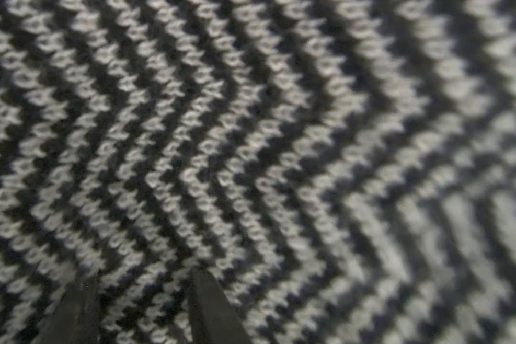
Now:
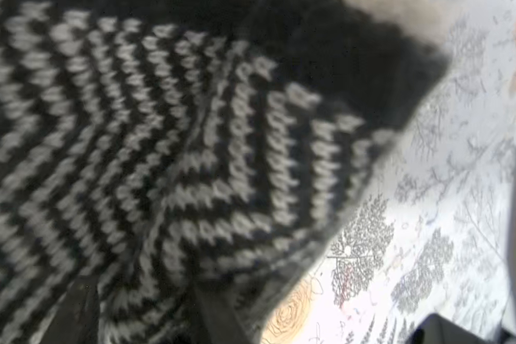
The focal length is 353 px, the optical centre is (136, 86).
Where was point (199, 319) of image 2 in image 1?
on the gripper
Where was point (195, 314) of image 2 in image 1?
on the gripper
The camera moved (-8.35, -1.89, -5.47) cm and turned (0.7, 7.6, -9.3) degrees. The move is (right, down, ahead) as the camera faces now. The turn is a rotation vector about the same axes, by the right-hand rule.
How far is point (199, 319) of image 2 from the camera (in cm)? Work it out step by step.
Match in image 1: it moves with the camera, so can't triangulate
Depth ≈ 7.5 cm
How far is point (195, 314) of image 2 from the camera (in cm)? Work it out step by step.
Match in image 1: it moves with the camera, so can't triangulate
Depth ≈ 7.9 cm
